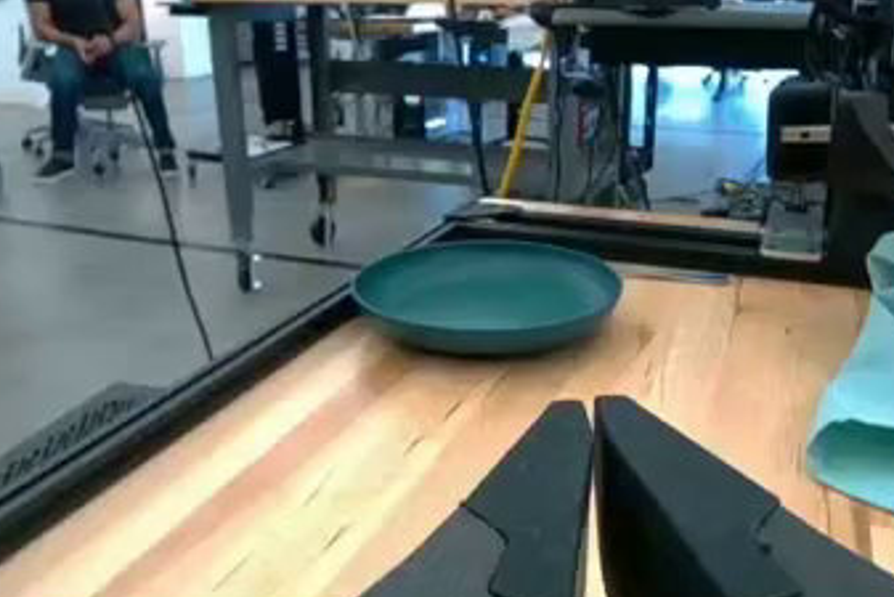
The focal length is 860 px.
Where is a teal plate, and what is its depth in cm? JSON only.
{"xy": [484, 298], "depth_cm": 67.7}
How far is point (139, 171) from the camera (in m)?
4.631
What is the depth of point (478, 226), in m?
0.824
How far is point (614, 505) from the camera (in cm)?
9.1
